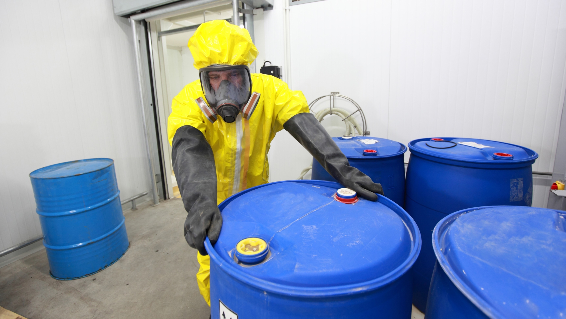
Tell me the width of the yellow hazmat suit seen at (240, 133) in the real world. I need it in metres. 0.61 meters
From the camera, how far is the full face respirator mask seen at (227, 92) in metres? 1.32 meters
If I'm looking through this camera, how far away is the yellow hazmat suit seen at (240, 133) in metres? 1.45 meters
